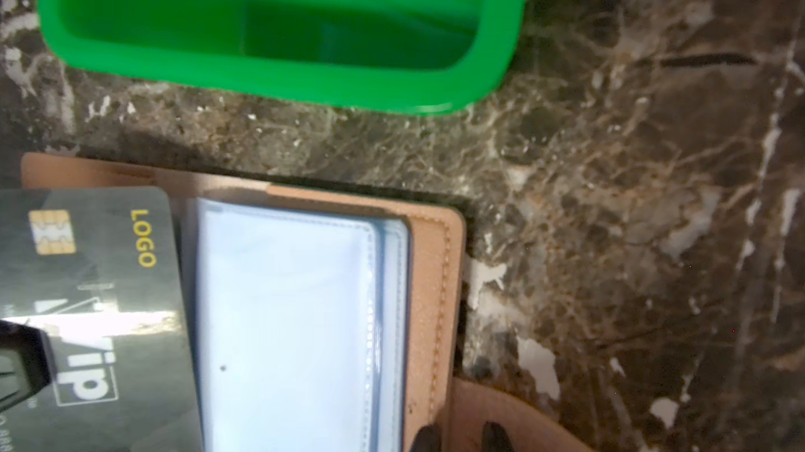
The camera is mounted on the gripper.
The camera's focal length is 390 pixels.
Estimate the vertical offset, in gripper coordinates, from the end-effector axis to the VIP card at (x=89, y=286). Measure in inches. Shift 1.1 in up.
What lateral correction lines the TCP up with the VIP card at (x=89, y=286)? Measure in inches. Approximately 3.9 in left.
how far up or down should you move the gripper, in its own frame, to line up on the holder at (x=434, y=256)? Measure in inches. Move 1.6 in up.
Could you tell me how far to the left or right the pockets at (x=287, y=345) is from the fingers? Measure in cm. Maybe 4.5 cm left.
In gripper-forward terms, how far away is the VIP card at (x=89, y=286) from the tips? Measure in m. 0.026 m ahead.
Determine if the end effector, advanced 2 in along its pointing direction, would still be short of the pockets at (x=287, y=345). No.
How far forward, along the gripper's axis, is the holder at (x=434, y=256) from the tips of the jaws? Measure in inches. Roughly 0.7 in ahead of the tips.
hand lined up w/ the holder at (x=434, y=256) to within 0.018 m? No.
